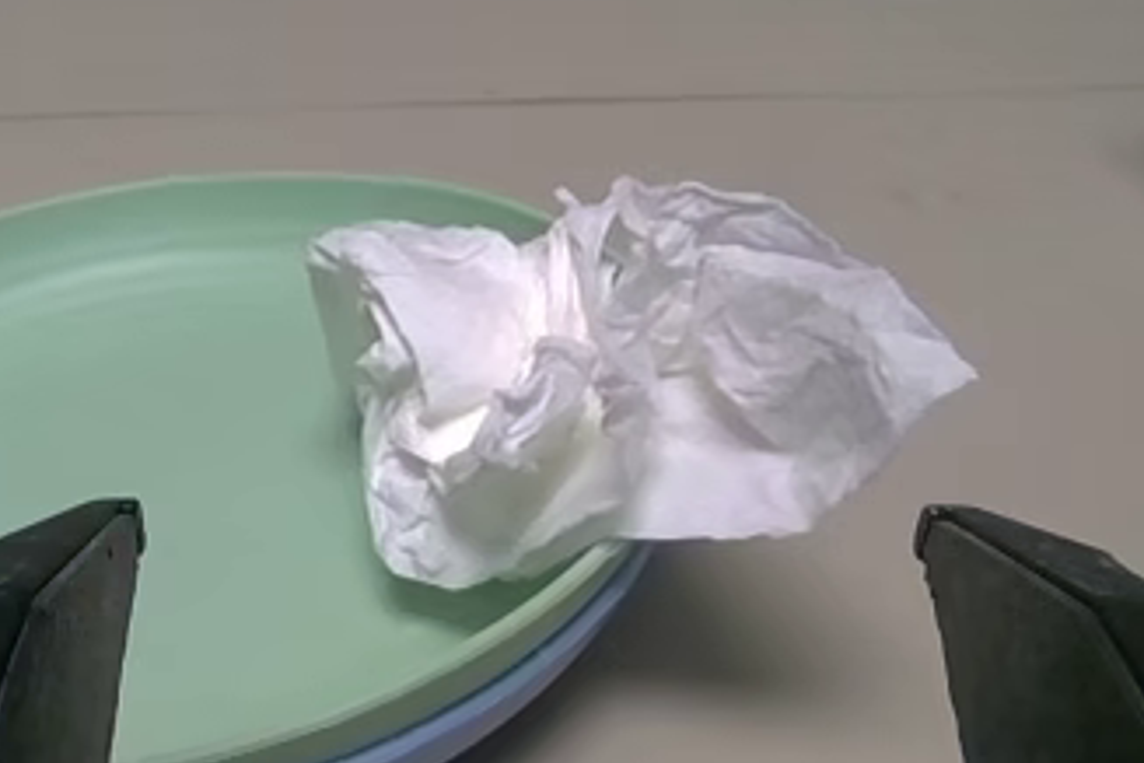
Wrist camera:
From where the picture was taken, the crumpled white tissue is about 16.9 cm away.
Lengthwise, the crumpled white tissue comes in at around 7.6 cm.
